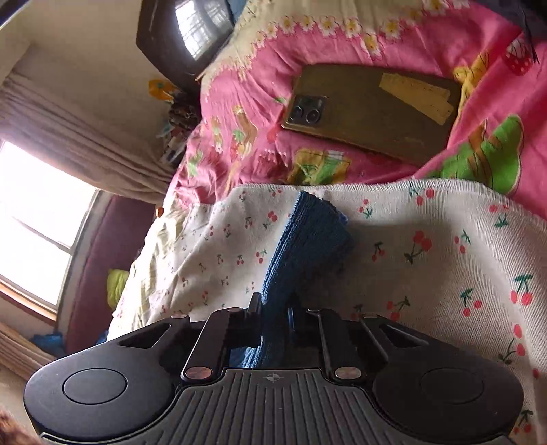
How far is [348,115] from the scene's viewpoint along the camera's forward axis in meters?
0.188

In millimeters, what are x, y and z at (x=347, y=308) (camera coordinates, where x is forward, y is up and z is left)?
(148, -44, -45)

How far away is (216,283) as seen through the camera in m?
0.281

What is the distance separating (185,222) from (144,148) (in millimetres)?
1501

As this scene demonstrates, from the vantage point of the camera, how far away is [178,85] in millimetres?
1025

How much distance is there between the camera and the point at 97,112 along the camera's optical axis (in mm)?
1437

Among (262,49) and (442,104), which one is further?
(262,49)

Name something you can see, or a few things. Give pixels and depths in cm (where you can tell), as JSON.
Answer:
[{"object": "dark cabinet", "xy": [181, 34]}, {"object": "pink cartoon-print quilt", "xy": [260, 143]}, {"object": "gold phone", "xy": [369, 110], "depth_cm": 17.5}]

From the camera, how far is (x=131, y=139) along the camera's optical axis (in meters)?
1.591

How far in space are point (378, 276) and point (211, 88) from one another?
450mm

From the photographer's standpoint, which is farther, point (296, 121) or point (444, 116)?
point (296, 121)

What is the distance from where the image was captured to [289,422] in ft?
0.134

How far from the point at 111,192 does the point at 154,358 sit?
200.3 cm

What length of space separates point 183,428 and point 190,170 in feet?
2.091

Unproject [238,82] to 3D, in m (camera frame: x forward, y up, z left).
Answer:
(0.315, 0.220, 0.051)

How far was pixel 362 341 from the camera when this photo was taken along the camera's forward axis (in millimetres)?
78

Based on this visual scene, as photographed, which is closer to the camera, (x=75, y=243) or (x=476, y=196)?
(x=476, y=196)

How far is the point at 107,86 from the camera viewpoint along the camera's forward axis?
1314 millimetres
